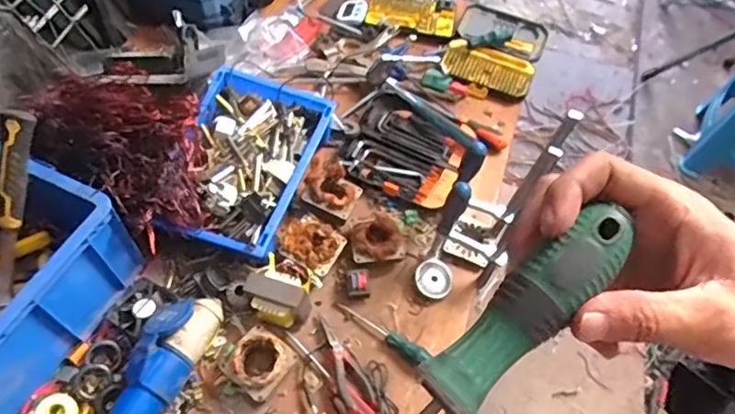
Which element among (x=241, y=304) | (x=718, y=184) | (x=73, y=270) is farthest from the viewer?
(x=718, y=184)

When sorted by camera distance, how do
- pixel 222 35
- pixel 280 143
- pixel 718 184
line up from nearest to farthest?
pixel 280 143 < pixel 222 35 < pixel 718 184

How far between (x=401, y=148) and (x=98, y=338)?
0.579m

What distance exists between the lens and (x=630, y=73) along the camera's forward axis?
7.813 feet

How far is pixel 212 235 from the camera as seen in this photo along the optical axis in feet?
2.618

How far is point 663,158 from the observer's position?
205.3 centimetres

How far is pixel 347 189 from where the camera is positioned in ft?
3.034

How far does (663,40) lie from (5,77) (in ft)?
8.393

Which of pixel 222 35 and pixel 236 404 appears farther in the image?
pixel 222 35

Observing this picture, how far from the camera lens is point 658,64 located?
2442 mm

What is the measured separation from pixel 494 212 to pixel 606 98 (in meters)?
1.641

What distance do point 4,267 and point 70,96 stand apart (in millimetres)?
257

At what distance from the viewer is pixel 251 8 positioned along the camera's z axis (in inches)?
44.07

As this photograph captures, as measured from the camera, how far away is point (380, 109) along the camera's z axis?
3.445 feet

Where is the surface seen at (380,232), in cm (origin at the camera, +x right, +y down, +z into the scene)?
(2.2, 4.1, 88.8)

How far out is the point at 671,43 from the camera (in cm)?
249.5

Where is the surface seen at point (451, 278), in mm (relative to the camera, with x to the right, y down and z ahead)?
(136, 115, 885)

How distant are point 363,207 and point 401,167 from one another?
102 millimetres

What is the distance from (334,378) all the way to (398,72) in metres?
0.603

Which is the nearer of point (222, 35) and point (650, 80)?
point (222, 35)

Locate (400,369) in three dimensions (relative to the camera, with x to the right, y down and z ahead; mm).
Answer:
(48, 240, 808)

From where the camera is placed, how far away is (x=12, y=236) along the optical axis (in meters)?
0.750

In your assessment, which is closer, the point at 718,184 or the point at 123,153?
the point at 123,153
